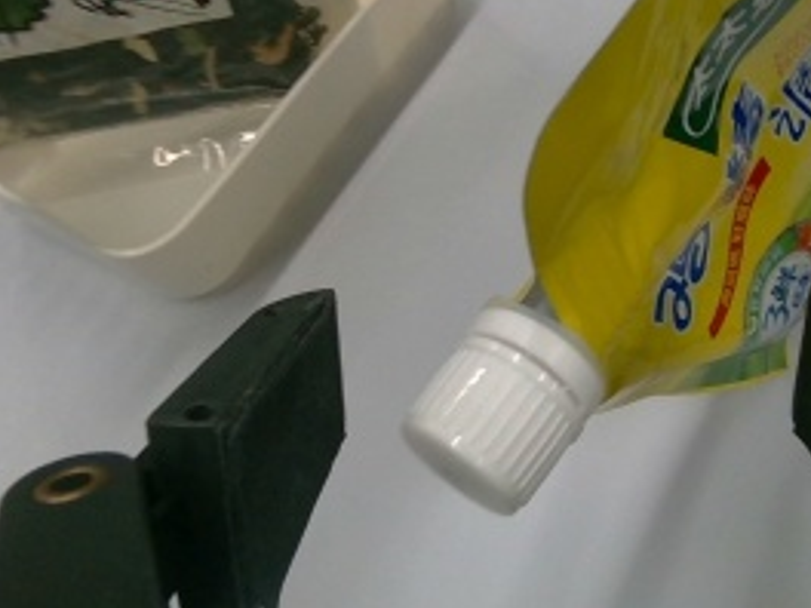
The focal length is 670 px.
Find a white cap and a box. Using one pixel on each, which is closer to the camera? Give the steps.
White cap: at (502, 406), depth ≈ 8.3 cm
Box: at (139, 213), depth ≈ 29.0 cm
Depths: 8.3 < 29.0
Answer: white cap
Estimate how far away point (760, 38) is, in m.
0.11
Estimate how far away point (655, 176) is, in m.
0.10
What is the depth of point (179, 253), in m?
0.23
